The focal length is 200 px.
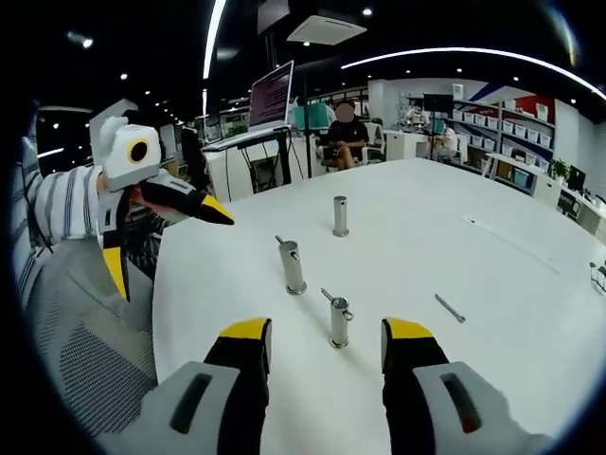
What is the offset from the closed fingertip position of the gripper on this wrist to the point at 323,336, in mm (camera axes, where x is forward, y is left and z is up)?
(56, -4, -43)

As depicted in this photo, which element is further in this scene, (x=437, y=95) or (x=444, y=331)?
(x=437, y=95)

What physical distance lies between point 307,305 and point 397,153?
348.4 cm

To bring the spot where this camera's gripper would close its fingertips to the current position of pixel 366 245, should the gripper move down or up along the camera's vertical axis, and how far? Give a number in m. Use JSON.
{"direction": "up", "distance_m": 0.040}

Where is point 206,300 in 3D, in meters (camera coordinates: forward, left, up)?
(0.225, 0.143, -0.092)

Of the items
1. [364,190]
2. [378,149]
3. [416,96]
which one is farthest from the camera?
[416,96]

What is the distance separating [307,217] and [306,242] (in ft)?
0.293

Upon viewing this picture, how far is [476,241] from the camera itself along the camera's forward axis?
0.283 m

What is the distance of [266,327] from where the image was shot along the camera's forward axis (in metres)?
0.095

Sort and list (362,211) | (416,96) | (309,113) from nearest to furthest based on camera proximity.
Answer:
(362,211)
(309,113)
(416,96)

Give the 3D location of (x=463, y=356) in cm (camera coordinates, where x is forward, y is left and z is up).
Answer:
(12.8, -14.7, -12.5)

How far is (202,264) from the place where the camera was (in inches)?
11.50

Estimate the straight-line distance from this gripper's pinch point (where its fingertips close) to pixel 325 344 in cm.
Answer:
6.8

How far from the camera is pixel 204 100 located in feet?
12.662

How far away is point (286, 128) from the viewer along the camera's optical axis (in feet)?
1.861

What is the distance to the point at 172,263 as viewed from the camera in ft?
0.981

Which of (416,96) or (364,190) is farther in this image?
(416,96)

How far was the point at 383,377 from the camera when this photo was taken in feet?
0.441

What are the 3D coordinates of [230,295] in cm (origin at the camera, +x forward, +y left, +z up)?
(23.4, 11.0, -8.3)

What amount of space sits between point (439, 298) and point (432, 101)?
4066mm

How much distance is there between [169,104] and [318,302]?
6099 millimetres

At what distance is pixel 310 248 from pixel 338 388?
0.694ft

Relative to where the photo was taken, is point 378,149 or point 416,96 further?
point 416,96

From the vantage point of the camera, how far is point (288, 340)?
0.585 ft

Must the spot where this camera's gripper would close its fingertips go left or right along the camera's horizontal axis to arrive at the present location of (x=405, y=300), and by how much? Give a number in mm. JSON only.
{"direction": "right", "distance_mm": 101}

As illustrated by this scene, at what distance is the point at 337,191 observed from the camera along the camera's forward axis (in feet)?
1.735

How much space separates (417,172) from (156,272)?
2.804 ft
